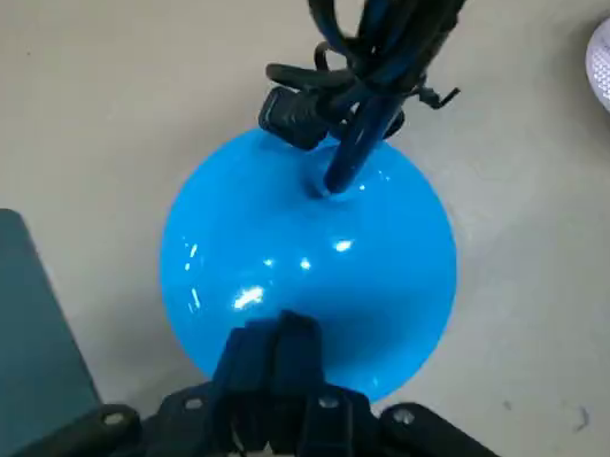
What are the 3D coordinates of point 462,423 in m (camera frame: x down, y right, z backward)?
(0.089, 0.072, -0.206)

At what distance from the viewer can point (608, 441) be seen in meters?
0.209

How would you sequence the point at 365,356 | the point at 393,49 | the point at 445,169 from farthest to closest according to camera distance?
the point at 445,169 → the point at 365,356 → the point at 393,49

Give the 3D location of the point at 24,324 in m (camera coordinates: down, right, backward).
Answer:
(0.043, -0.127, -0.200)

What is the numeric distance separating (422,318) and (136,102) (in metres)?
0.177

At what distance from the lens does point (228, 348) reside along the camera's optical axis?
0.125 m

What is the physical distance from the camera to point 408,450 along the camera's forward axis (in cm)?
8.9

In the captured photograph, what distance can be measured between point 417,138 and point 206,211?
11.6cm

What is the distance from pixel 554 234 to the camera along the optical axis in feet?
0.748

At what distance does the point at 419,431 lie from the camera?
9.2 cm

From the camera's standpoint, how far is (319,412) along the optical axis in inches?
3.68

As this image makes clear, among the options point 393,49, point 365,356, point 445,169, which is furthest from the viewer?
point 445,169

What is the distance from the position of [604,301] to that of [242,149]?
0.195m

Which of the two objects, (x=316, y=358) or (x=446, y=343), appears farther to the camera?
(x=446, y=343)

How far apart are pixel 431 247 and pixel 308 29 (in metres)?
0.136

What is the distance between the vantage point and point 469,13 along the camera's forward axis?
25.2cm

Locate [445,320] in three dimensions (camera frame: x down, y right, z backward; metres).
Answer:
(0.043, 0.065, -0.206)

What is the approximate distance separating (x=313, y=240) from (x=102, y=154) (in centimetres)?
11.4

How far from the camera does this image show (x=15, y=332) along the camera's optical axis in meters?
0.199

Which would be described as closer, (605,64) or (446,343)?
(446,343)

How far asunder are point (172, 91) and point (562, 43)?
0.222 meters

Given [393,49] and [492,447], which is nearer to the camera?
[393,49]

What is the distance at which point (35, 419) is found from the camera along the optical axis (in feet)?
0.631
